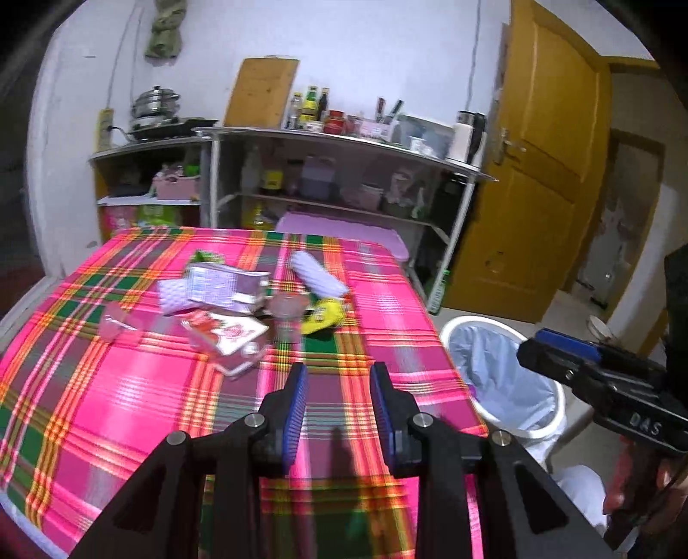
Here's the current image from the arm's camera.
If you measured straight from the surface at (309, 231) to the red-printed carton at (228, 336) with a ruler, what would you get?
Answer: 34.9 in
In the actual world, the yellow wrapper at (323, 316) is how far from the white crumpled roll at (316, 275)?
Answer: 3.2 in
What's the camera depth reading for the surface at (309, 231)?
Answer: 41.0 in
What's the z-distance of the pink plaid cloth at (129, 409) from the camera?
Answer: 6.2 in
The red-printed carton at (228, 336) — depth?
Answer: 8.4 in
is the white crumpled roll at (316, 275) more distant from the lens than the yellow wrapper at (323, 316)
Answer: yes
